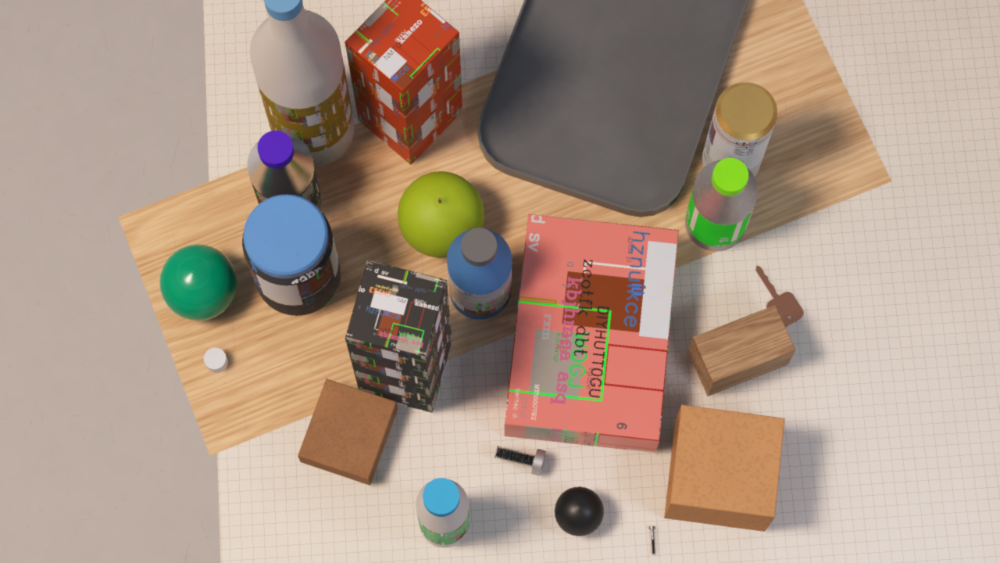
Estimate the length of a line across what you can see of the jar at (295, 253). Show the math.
Real size ≈ 7.5 cm
Edge pixels: (248, 265), (335, 244)
Apparent size = sqrt((335 - 248)^2 + (265 - 244)^2) = 89 px
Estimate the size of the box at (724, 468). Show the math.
Real size ≈ 10.0 cm
Edge pixels: (717, 524), (732, 411)
Apparent size = sqrt((732 - 717)^2 + (524 - 411)^2) = 114 px
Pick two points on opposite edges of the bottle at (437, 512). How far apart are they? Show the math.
Real size ≈ 4.3 cm
Edge pixels: (417, 512), (469, 512)
Apparent size = 469 - 417 = 52 px
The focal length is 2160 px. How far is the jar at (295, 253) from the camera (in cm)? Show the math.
Depth = focal length * real size / apparent size = 2160 * 7.5 / 89 = 182.0 cm
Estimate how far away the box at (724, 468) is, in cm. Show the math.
Depth = focal length * real size / apparent size = 2160 * 10.0 / 114 = 189.5 cm
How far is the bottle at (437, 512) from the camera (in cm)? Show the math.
Depth = focal length * real size / apparent size = 2160 * 4.3 / 52 = 178.6 cm
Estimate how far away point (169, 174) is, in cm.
293.7
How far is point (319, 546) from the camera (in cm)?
187.1
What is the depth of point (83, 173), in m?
2.938
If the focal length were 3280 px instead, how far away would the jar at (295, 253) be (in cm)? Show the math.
Depth = focal length * real size / apparent size = 3280 * 7.5 / 89 = 276.4 cm
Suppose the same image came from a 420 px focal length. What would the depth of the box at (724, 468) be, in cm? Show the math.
Depth = focal length * real size / apparent size = 420 * 10.0 / 114 = 36.8 cm
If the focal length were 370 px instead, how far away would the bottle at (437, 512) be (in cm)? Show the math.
Depth = focal length * real size / apparent size = 370 * 4.3 / 52 = 30.6 cm
